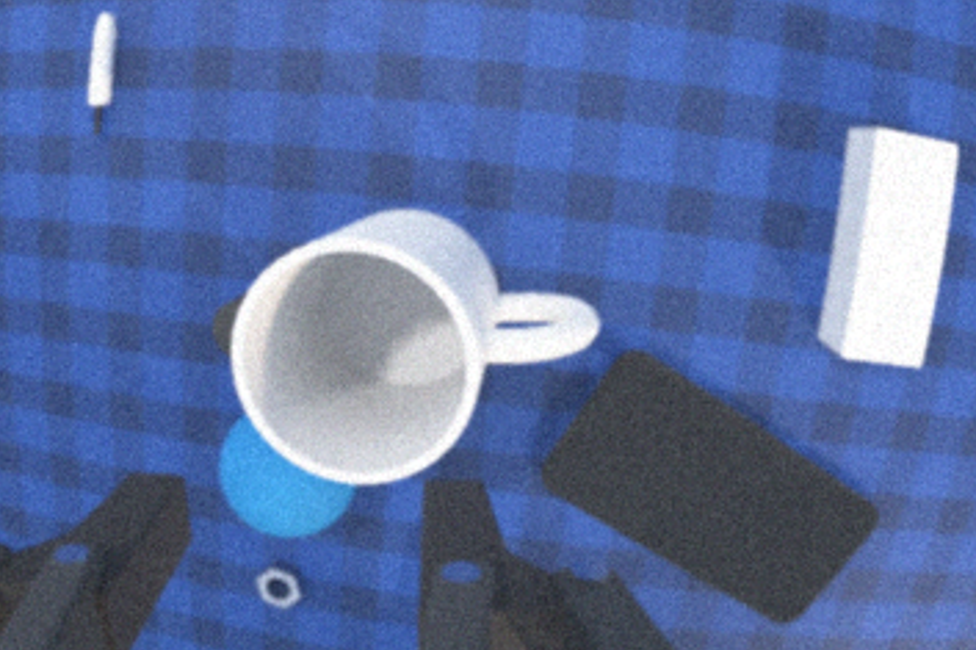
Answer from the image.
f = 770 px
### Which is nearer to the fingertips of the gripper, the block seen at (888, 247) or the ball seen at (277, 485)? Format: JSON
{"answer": "ball"}

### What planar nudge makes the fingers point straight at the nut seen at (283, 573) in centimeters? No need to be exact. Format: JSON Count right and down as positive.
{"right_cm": -5, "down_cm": 14}

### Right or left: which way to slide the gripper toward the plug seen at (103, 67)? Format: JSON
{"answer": "left"}

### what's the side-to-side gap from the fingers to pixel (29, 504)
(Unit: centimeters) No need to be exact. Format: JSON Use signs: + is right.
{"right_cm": -20}

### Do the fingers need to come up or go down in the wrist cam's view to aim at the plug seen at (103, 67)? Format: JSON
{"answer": "up"}

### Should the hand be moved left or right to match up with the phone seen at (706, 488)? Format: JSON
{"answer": "right"}

